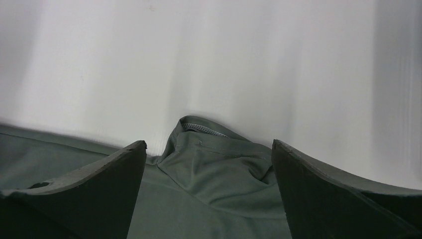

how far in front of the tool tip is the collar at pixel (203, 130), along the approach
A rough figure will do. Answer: 77mm.
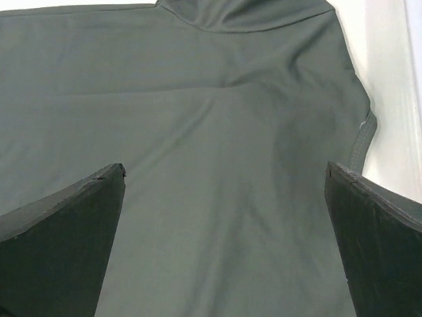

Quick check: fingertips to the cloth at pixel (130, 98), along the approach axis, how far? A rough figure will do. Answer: 172mm.
